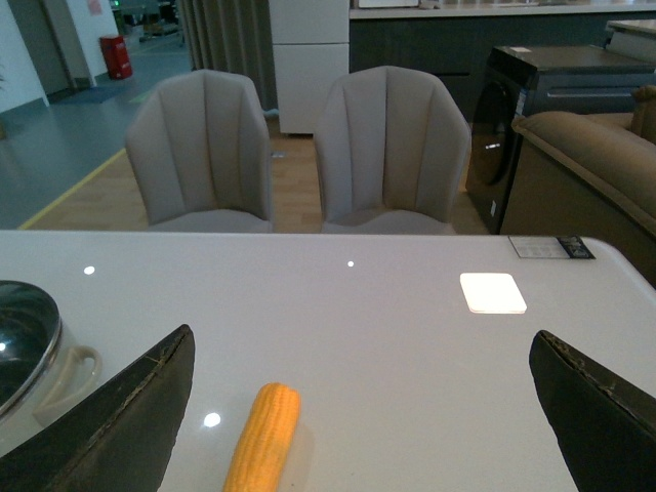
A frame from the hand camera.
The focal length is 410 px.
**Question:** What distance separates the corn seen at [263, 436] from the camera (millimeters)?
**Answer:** Approximately 387 millimeters.

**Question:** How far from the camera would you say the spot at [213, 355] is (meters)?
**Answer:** Roughly 0.548 meters.

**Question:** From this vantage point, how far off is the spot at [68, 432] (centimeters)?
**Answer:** Roughly 6.5 centimeters from the viewpoint.

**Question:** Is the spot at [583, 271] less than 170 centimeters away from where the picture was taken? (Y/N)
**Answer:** Y

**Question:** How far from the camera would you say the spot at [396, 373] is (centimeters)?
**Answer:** Roughly 52.0 centimeters.

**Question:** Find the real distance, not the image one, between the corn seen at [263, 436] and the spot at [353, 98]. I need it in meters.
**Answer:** About 1.014 meters apart.

